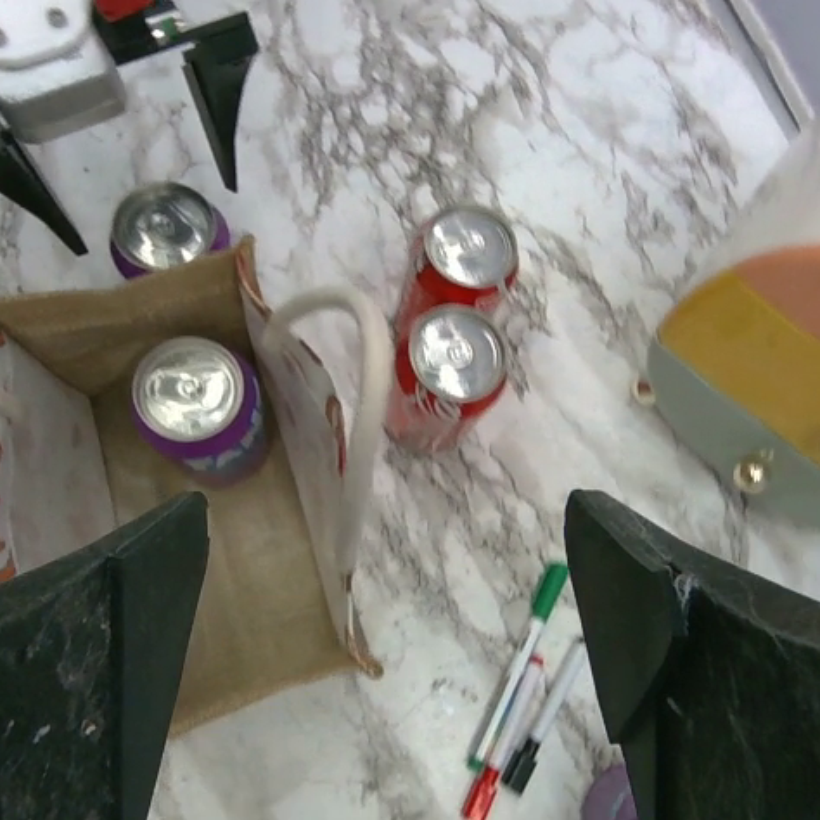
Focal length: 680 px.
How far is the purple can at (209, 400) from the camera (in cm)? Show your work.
Actual span ≈ 6.1 cm
Opposite edges: (168, 456), (241, 359)
Apparent span = √((241 − 168)² + (456 − 359)²) = 121 px
Distance from the camera = focal length × actual span ÷ apparent span = 680 × 6.1 ÷ 121 = 34.3 cm
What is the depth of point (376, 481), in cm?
46.0
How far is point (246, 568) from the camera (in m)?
0.43
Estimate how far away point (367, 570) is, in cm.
44.3
